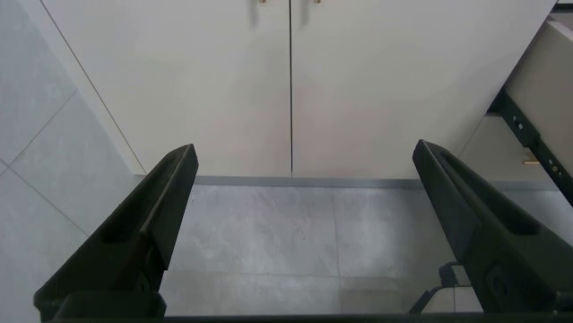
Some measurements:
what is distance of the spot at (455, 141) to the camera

70.4 cm

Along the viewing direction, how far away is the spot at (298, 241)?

84.1 cm

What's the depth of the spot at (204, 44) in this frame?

53.7 cm

